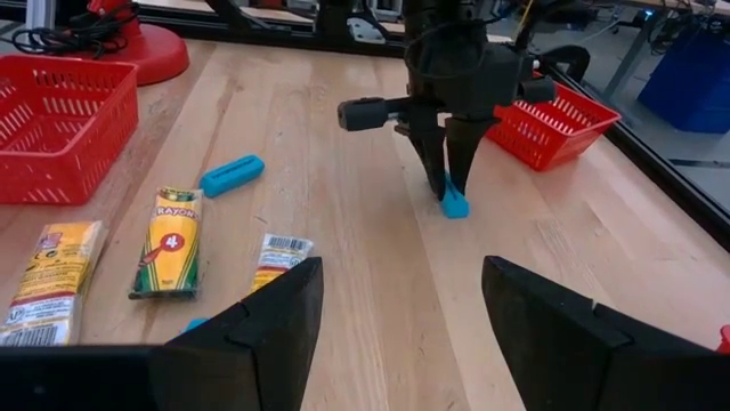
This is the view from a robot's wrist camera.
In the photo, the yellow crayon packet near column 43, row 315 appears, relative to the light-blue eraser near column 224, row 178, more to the left.
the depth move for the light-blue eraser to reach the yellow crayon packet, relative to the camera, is closer
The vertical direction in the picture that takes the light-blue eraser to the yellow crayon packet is down.
